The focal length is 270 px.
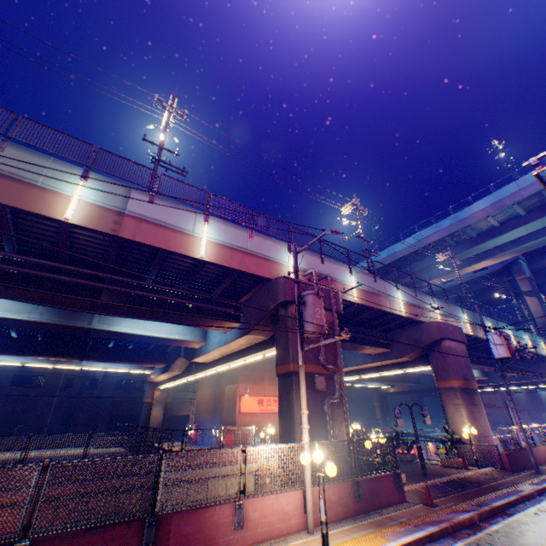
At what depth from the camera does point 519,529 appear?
8.59 m

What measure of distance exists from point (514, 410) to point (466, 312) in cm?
1104

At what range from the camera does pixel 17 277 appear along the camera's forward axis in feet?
36.6

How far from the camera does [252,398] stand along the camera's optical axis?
92.2 ft

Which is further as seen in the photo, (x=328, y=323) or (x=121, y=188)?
(x=328, y=323)

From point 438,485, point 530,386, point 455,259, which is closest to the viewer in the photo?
point 438,485

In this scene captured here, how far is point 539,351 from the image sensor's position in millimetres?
33594

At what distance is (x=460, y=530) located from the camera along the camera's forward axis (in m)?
8.53

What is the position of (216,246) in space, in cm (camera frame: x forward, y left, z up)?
(1301, 270, 128)

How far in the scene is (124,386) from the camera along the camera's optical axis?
43688 mm

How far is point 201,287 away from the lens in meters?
15.1

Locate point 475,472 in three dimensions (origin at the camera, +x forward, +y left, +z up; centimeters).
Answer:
(1450, -1076, -1058)

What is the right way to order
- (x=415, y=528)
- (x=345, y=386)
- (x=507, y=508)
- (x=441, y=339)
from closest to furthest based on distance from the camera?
1. (x=415, y=528)
2. (x=507, y=508)
3. (x=441, y=339)
4. (x=345, y=386)

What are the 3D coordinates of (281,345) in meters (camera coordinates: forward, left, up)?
(12.97, -0.39, -3.47)

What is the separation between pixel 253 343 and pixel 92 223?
1065cm

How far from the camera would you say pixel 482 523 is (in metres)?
9.04

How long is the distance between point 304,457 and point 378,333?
55.4 feet

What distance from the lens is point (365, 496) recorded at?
9.64 meters

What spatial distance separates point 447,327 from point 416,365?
395cm

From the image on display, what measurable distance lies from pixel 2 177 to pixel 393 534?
16.6m

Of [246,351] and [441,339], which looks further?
[441,339]

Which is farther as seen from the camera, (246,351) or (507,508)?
(246,351)

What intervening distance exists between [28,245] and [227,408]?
23655 millimetres
